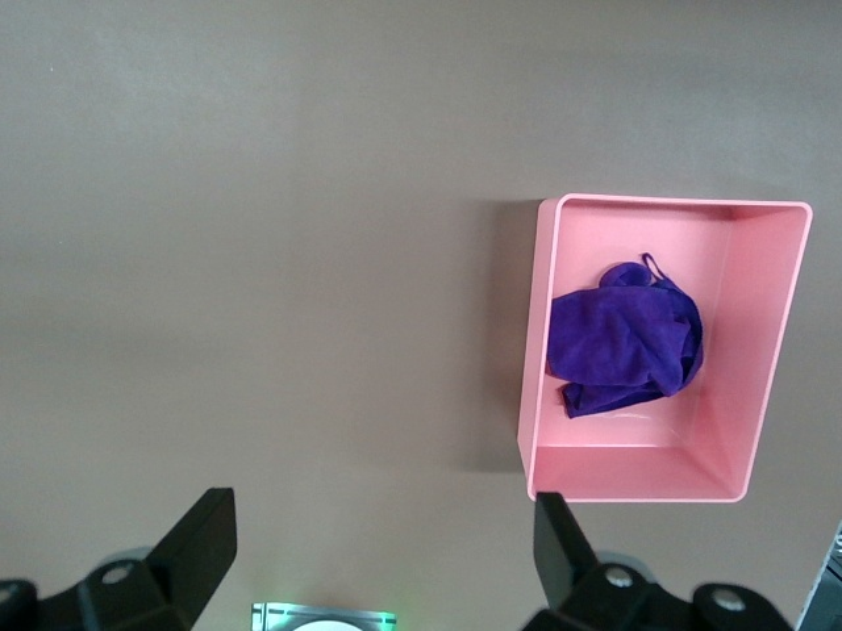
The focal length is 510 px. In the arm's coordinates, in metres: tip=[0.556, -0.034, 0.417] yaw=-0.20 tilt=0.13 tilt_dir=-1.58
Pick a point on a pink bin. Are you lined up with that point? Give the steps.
Pink bin: at (540, 370)
Where the gripper would land: (401, 278)
Gap right in the image ≈ 0.141 m
Gap up in the image ≈ -0.083 m
Image right, in the arm's axes = (cos(yaw), sin(yaw)) = (cos(-0.20), sin(-0.20)) = (0.980, -0.199)
Image up, in the arm's axes = (-sin(yaw), cos(yaw)) = (0.199, 0.980)
Move = gap right × image right + gap up × image up = 0.141 × (0.980, -0.199) + (-0.083) × (0.199, 0.980) = (0.122, -0.109) m
New position = tip + move = (0.556, -0.034) + (0.122, -0.109) = (0.678, -0.143) m
Distance to move = √(0.122² + (-0.109)²) = 0.164 m
Lined up (within 0.02 m)? 0.164 ≥ 0.02, so no
